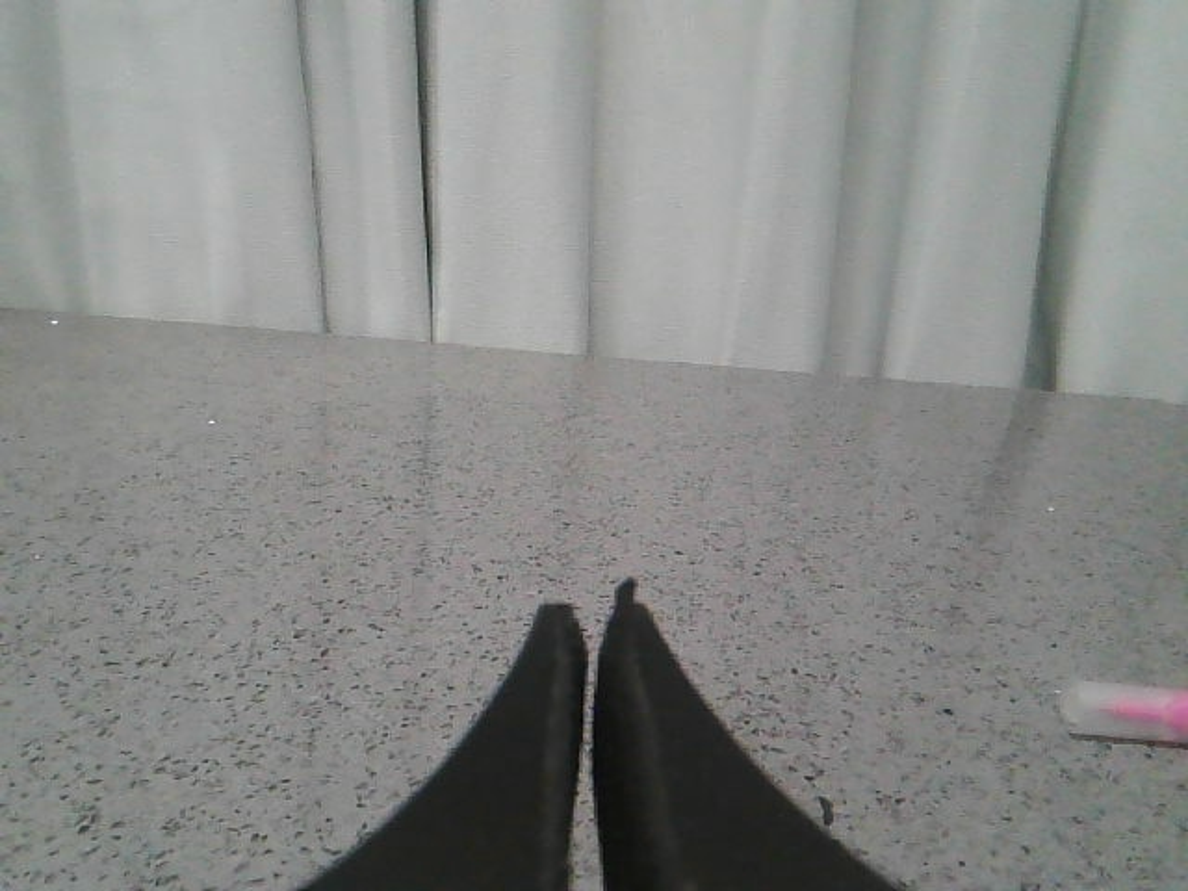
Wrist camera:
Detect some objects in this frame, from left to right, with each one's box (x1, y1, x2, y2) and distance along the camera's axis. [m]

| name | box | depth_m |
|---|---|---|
| white curtain | [0, 0, 1188, 401] | 0.582 |
| pink and white tube | [1060, 681, 1188, 744] | 0.286 |

